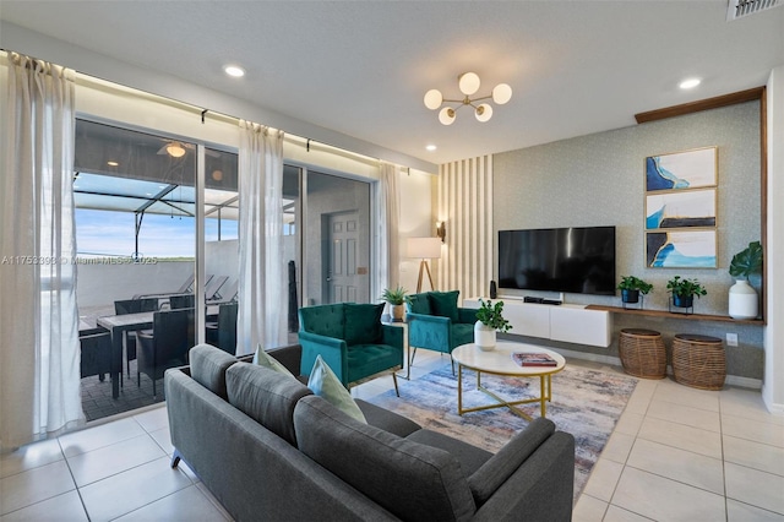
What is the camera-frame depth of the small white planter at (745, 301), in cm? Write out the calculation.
Edges: (743, 279), (743, 319)
Actual span across the view ~ 37.3 cm
Apparent span = 319 - 279 = 40 px
Focal length ~ 350 px
Depth = focal length * actual span / apparent span = 350 * 37.3 / 40 = 326.4 cm
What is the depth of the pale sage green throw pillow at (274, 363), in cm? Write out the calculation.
Edges: (257, 345), (293, 376)
Actual span across the view ~ 26.0 cm
Apparent span = sqrt((293 - 257)**2 + (376 - 345)**2) = 48 px
Depth = focal length * actual span / apparent span = 350 * 26.0 / 48 = 189.6 cm
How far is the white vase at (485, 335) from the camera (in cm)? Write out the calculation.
Edges: (482, 322), (482, 350)
Actual span across the view ~ 24.4 cm
Apparent span = 350 - 322 = 28 px
Depth = focal length * actual span / apparent span = 350 * 24.4 / 28 = 305.0 cm
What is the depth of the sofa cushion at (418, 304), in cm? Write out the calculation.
Edges: (406, 303), (430, 303)
Actual span across the view ~ 29.5 cm
Apparent span = 430 - 406 = 24 px
Depth = focal length * actual span / apparent span = 350 * 29.5 / 24 = 430.2 cm
